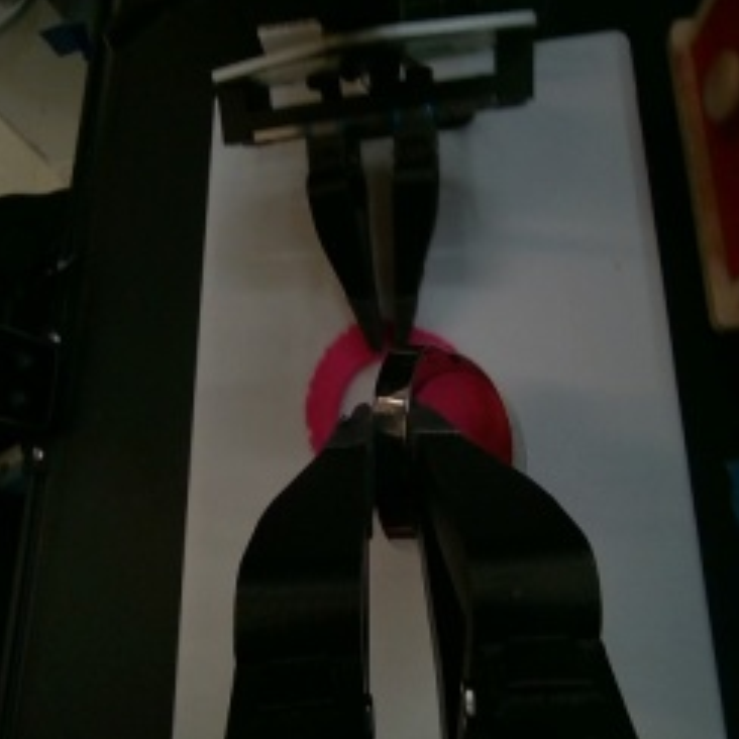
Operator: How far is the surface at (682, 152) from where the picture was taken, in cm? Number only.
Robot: 25.4
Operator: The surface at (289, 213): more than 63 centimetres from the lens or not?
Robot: No
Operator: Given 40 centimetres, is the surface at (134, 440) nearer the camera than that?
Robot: Yes
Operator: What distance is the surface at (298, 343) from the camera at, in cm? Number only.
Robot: 26.2
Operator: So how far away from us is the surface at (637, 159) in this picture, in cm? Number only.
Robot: 25.7
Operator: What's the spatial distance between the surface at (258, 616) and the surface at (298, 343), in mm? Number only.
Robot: 198
